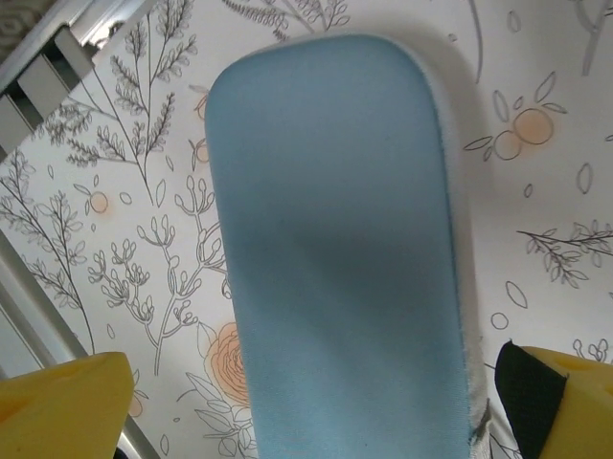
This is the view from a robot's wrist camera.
Operator: How far do you reckon pixel <136, 275> is from pixel <543, 60> in cm?
Robot: About 17.7cm.
Operator: How far do you reckon pixel <534, 231> is from pixel <296, 265> in cm?
Robot: About 8.5cm.
Operator: How far do you reckon pixel <577, 251> is from pixel <288, 316> in cm?
Robot: About 10.1cm.
